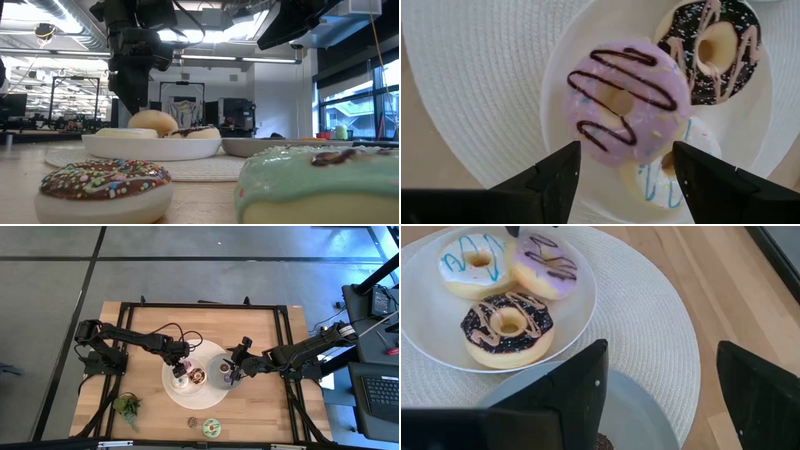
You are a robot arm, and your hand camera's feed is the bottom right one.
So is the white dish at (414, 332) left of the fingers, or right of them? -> Left.
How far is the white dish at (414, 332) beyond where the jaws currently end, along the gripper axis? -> Around 0.135 meters.
